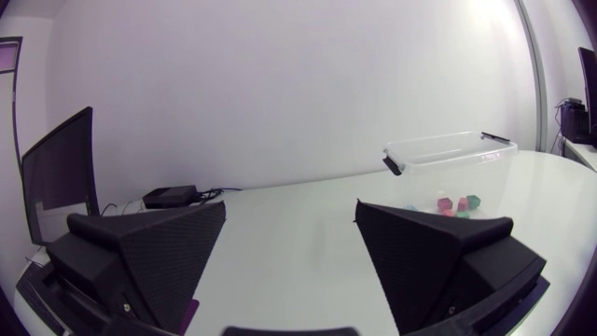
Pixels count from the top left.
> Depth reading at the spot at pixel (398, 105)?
712mm
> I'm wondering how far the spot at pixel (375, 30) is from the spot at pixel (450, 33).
376mm
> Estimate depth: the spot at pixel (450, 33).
603mm
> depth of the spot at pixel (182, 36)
716mm
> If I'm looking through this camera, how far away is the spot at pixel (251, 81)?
743mm
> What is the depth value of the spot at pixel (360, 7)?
633mm
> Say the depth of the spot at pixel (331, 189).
703mm
